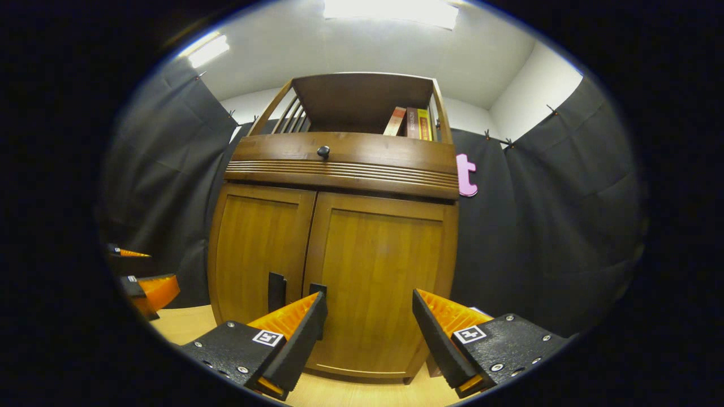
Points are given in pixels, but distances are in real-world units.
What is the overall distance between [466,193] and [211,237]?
1206mm

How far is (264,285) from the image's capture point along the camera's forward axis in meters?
0.314

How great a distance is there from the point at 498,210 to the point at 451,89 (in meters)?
2.186

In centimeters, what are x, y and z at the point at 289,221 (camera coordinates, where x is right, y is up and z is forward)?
(-14.9, -3.1, 34.7)

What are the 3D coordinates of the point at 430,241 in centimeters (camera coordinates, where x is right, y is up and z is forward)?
(12.4, -7.1, 31.4)

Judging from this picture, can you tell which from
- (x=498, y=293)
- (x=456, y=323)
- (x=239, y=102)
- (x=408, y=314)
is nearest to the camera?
(x=456, y=323)

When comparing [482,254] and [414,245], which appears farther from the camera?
[482,254]

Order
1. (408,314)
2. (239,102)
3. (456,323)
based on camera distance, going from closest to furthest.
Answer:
(456,323), (408,314), (239,102)

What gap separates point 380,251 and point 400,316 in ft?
0.504

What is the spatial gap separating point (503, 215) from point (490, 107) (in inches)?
91.96

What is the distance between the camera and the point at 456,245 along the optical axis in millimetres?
306

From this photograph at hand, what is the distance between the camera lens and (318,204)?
0.349 metres

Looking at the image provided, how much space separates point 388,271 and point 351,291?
0.269 feet

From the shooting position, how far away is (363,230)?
331mm

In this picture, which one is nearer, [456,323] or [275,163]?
[456,323]

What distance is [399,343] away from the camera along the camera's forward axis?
266mm

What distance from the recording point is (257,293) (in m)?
0.308

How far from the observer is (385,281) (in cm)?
30.5

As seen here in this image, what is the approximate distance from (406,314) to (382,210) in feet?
0.774

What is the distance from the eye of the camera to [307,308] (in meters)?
0.119

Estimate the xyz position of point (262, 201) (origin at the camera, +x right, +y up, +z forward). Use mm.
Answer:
(-224, 16, 360)

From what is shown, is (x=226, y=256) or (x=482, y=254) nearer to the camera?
(x=226, y=256)

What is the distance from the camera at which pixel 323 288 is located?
0.297 metres
